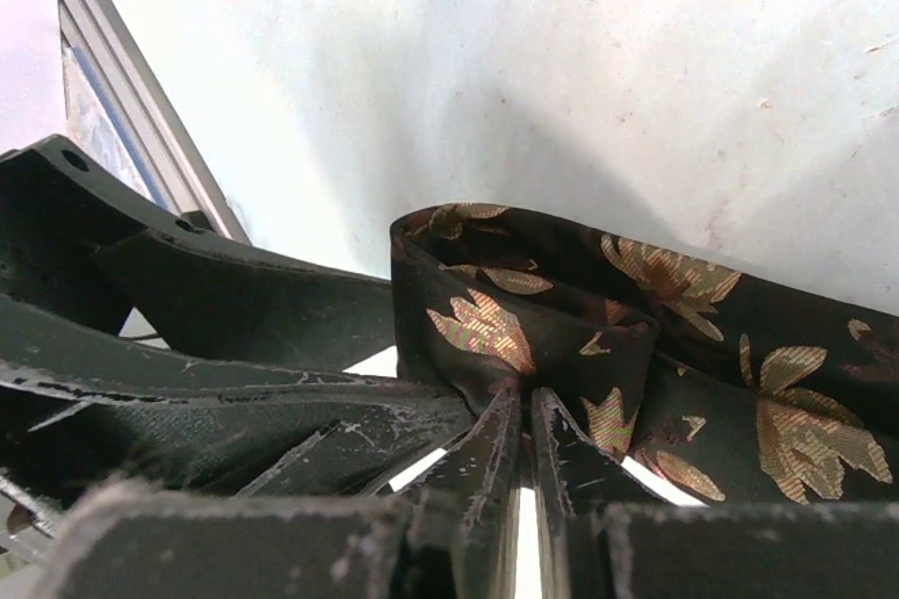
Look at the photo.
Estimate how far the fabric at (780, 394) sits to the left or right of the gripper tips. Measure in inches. right by 2.2 in
